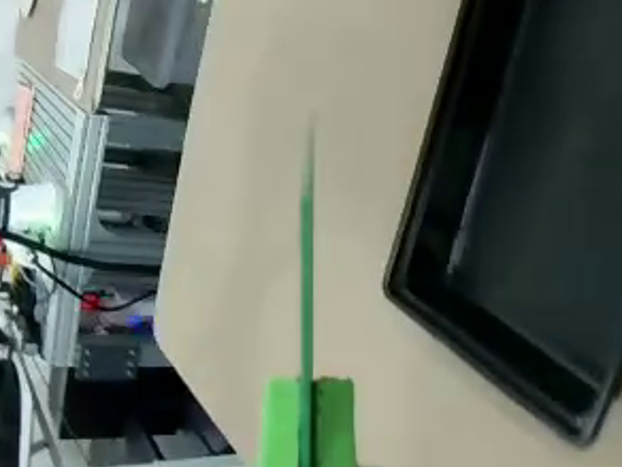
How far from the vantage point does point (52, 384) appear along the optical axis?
8.157 ft

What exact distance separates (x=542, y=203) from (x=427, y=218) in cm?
5.7

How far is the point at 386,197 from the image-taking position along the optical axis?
42.3 cm

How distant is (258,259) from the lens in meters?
0.547

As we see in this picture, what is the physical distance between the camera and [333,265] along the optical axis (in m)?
0.465

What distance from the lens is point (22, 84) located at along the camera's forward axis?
2.171 metres

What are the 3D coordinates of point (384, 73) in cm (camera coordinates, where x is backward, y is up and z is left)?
(-43.0, 9.2, -4.2)

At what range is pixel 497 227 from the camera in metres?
0.347

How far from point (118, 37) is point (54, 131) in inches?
10.99

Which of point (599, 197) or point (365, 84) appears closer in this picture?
point (599, 197)

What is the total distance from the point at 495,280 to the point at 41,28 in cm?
188.9

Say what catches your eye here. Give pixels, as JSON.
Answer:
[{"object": "board", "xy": [307, 303]}]

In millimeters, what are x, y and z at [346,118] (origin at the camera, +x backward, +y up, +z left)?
(-459, 70, -21)

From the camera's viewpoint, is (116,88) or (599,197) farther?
(116,88)

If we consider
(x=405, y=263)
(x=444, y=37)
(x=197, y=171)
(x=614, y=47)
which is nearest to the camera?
(x=614, y=47)

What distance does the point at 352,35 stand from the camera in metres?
0.459

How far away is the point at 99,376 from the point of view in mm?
1735

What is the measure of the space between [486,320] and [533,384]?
0.176 ft
